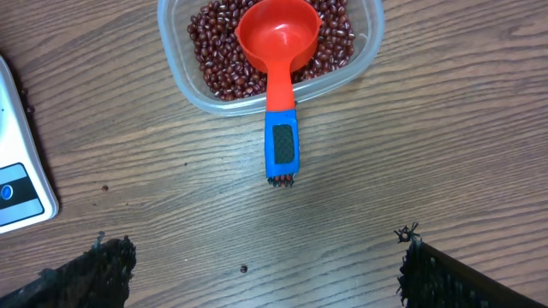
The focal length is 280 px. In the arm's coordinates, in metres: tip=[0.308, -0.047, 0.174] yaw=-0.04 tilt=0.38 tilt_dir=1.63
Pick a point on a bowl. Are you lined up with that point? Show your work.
Bowl: pixel (197, 91)
Spot straight below the gripper: (279, 178)
Error right in the image: about -0.062 m
Error up in the image: about 0.075 m
Image right, in the arm's axes = (cos(yaw), sin(yaw)) = (cos(-0.04), sin(-0.04)) = (0.999, -0.040)
Image up, in the arm's axes = (-sin(yaw), cos(yaw)) = (0.040, 0.999)
Move = error right * image right + error up * image up = -0.062 * (0.999, -0.040) + 0.075 * (0.040, 0.999) = (-0.059, 0.077) m
New position = tip + move = (0.308, -0.047) + (-0.059, 0.077) = (0.249, 0.030) m
Distance to move = sqrt((-0.059)^2 + 0.077^2) = 0.097 m
Lined up (within 0.02 m)? 0.097 >= 0.02, so no
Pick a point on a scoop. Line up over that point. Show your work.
Scoop: pixel (280, 22)
Spot straight below the gripper: (279, 178)
Error right in the image: about -0.001 m
Error up in the image: about 0.140 m
Image right, in the arm's axes = (cos(yaw), sin(yaw)) = (cos(-0.04), sin(-0.04)) = (0.999, -0.040)
Image up, in the arm's axes = (-sin(yaw), cos(yaw)) = (0.040, 0.999)
Move = error right * image right + error up * image up = -0.001 * (0.999, -0.040) + 0.140 * (0.040, 0.999) = (0.005, 0.140) m
New position = tip + move = (0.308, -0.047) + (0.005, 0.140) = (0.313, 0.093) m
Distance to move = sqrt(0.005^2 + 0.140^2) = 0.140 m
Lined up to begin with (within 0.02 m)? 0.140 >= 0.02, so no
